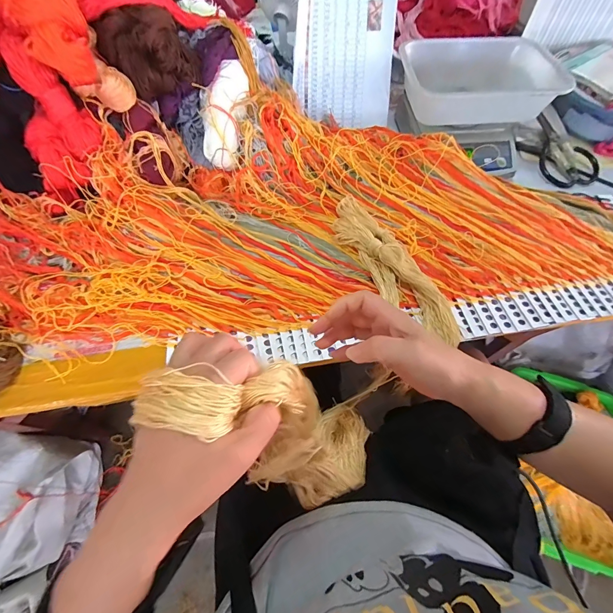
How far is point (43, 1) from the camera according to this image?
396 mm

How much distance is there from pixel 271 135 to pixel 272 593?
61.8 centimetres

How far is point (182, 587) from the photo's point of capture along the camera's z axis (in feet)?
2.75

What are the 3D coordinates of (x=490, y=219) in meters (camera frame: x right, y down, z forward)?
(0.313, -0.149, 0.555)

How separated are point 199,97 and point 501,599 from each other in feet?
2.25

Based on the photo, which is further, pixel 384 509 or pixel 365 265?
pixel 365 265

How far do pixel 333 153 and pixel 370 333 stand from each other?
1.241ft

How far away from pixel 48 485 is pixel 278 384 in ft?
2.64

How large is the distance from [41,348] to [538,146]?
947mm

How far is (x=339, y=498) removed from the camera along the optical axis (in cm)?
42.1

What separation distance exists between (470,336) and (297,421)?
12.06 inches

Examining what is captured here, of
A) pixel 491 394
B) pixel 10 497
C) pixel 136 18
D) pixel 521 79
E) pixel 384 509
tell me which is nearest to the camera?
pixel 491 394

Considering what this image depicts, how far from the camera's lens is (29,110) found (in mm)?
479

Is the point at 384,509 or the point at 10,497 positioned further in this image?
the point at 10,497

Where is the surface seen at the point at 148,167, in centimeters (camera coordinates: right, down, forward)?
(-24.9, -21.9, 51.5)

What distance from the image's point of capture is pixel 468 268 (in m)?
0.52

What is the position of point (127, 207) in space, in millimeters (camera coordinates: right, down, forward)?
(-282, -155, 512)

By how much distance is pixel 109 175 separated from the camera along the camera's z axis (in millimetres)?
506

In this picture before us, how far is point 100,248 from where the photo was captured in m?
0.51

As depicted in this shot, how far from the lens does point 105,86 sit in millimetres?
452

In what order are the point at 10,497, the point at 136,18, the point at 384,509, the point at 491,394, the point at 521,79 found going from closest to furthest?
1. the point at 491,394
2. the point at 384,509
3. the point at 136,18
4. the point at 521,79
5. the point at 10,497

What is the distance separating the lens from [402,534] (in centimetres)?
35.1

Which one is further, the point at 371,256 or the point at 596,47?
the point at 596,47
